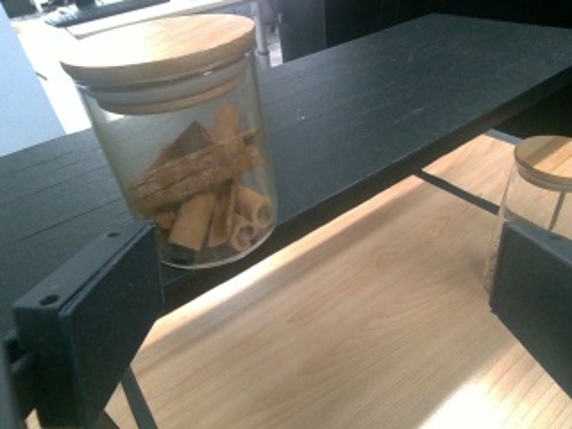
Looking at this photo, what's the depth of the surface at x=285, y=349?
~37.3cm
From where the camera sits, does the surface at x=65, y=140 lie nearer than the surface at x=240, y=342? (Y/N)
Y
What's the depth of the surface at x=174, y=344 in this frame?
~39.2cm
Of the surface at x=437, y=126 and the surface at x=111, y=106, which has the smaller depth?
the surface at x=111, y=106
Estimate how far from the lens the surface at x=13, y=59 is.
~130.5cm
